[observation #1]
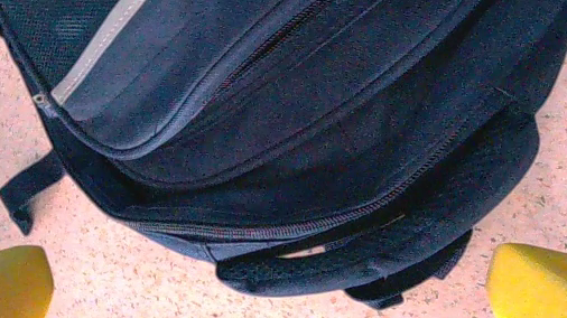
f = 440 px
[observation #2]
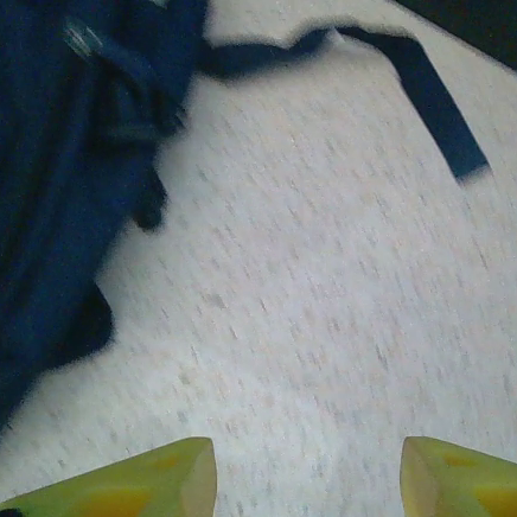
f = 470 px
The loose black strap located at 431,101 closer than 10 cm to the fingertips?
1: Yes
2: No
2
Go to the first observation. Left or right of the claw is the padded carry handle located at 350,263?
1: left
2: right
2
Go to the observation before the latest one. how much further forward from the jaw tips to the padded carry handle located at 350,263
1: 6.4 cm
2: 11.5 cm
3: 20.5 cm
1
